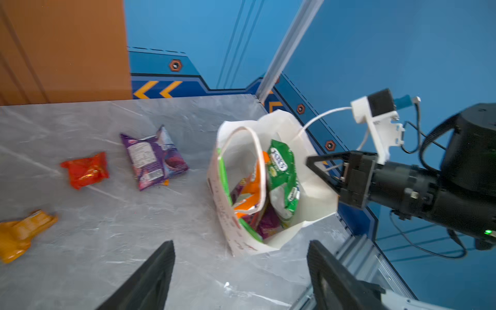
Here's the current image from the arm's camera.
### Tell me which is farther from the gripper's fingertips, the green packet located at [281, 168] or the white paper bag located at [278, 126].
white paper bag

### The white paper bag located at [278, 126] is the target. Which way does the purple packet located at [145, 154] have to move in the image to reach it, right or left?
right

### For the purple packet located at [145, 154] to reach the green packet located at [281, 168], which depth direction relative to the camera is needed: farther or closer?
closer

